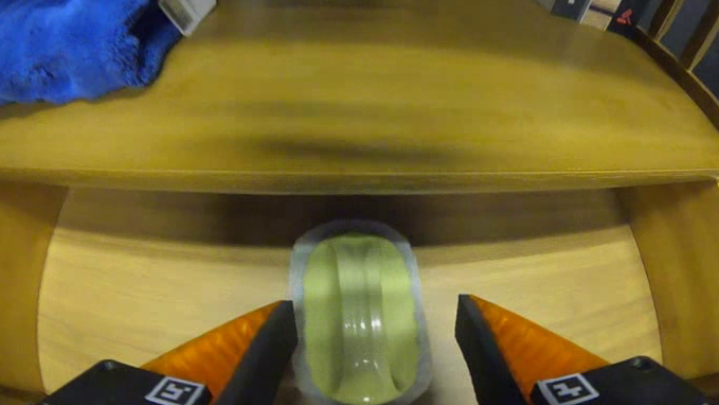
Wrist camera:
**what depth is the spot at pixel (x=239, y=99) at
1) 7.7 cm
2) 13.0 cm
3) 4.5 cm
4) 2.7 cm**
2) 13.0 cm

**Tell me the distance between the camera and the spot at pixel (x=138, y=227).
1) 20.8 cm
2) 10.3 cm**
1) 20.8 cm

**Could you check if the spot at pixel (x=316, y=358) is closer to the camera than 33 cm?
1) Yes
2) No**
1) Yes

**Please compute the straight-line distance between the spot at pixel (x=588, y=168) and the spot at pixel (x=543, y=200).
1) 12.1 cm
2) 6.0 cm**
1) 12.1 cm

**Distance of the spot at pixel (x=588, y=168) from the lens?
1) 12.1 cm
2) 23.5 cm
3) 6.3 cm
4) 3.2 cm**
1) 12.1 cm

